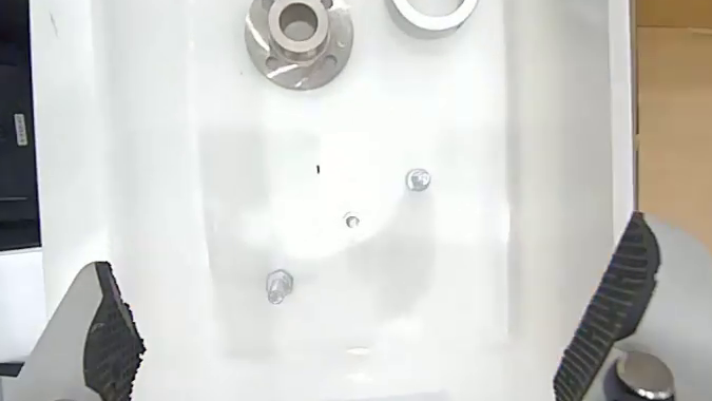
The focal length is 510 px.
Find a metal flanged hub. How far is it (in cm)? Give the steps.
Position in the image: (300, 25)
Endpoints: (246, 34), (352, 34)
Size in pixels = 352 - 246 = 106 px
True size ≈ 5.5 cm
Distance = focal length * true size / size in pixels = 510 * 5.5 / 106 = 26.5 cm
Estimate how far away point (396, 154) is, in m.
0.281
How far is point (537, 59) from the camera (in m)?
0.284
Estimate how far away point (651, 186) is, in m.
0.296
